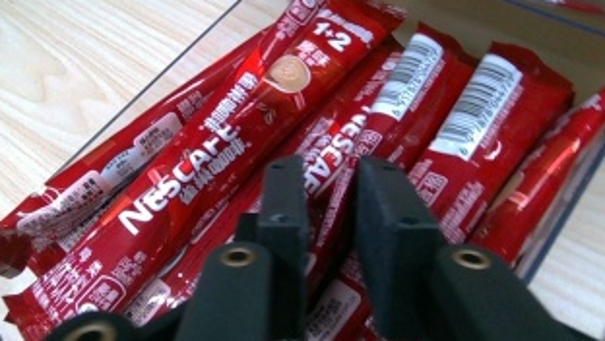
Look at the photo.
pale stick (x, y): Not in frame.
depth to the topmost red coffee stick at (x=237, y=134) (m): 0.118
